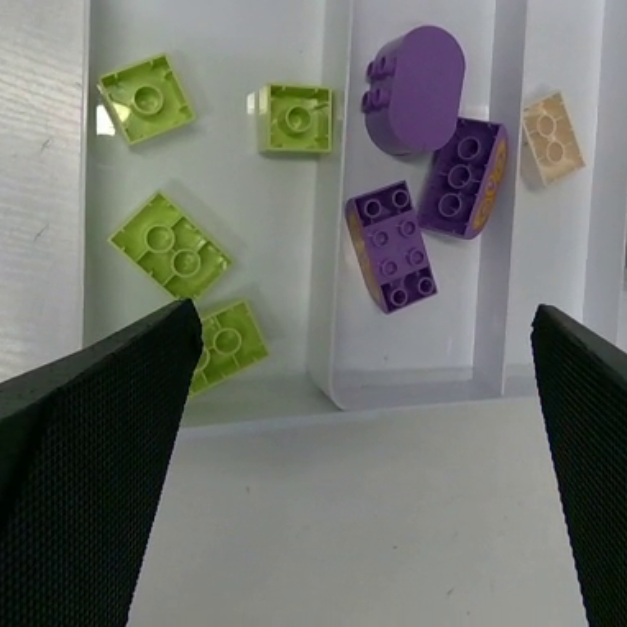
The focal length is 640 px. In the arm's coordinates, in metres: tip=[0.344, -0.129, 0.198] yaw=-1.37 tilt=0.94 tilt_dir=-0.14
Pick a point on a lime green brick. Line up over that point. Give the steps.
Lime green brick: pixel (232, 335)
Where the gripper would land: (231, 268)
Error right in the image ≈ 0.001 m
Error up in the image ≈ -0.032 m
Image right, in the arm's axes = (cos(yaw), sin(yaw)) = (cos(-1.37), sin(-1.37)) = (0.199, -0.980)
Image up, in the arm's axes = (-sin(yaw), cos(yaw)) = (0.980, 0.199)
Move = error right × image right + error up × image up = 0.001 × (0.199, -0.980) + (-0.032) × (0.980, 0.199) = (-0.031, -0.007) m
New position = tip + move = (0.344, -0.129) + (-0.031, -0.007) = (0.313, -0.136) m
Distance to move = √((-0.031)² + (-0.007)²) = 0.032 m
Already lined up (within 0.02 m)? 0.032 ≥ 0.02, so no
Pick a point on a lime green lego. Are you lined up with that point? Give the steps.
Lime green lego: pixel (166, 245)
Where the gripper would land: (231, 268)
Error right in the image ≈ -0.029 m
Error up in the image ≈ 0.011 m
Image right, in the arm's axes = (cos(yaw), sin(yaw)) = (cos(-1.37), sin(-1.37)) = (0.199, -0.980)
Image up, in the arm's axes = (-sin(yaw), cos(yaw)) = (0.980, 0.199)
Move = error right × image right + error up × image up = -0.029 × (0.199, -0.980) + 0.011 × (0.980, 0.199) = (0.005, 0.031) m
New position = tip + move = (0.344, -0.129) + (0.005, 0.031) = (0.349, -0.098) m
Distance to move = √(0.005² + 0.031²) = 0.031 m
Lined up (within 0.02 m)? 0.031 ≥ 0.02, so no
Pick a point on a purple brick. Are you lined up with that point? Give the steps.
Purple brick: pixel (468, 168)
Where the gripper would land: (231, 268)
Error right in the image ≈ 0.122 m
Error up in the image ≈ 0.053 m
Image right, in the arm's axes = (cos(yaw), sin(yaw)) = (cos(-1.37), sin(-1.37)) = (0.199, -0.980)
Image up, in the arm's axes = (-sin(yaw), cos(yaw)) = (0.980, 0.199)
Move = error right × image right + error up × image up = 0.122 × (0.199, -0.980) + 0.053 × (0.980, 0.199) = (0.076, -0.109) m
New position = tip + move = (0.344, -0.129) + (0.076, -0.109) = (0.420, -0.238) m
Distance to move = √(0.076² + (-0.109)²) = 0.133 m
Lined up (within 0.02 m)? 0.133 ≥ 0.02, so no
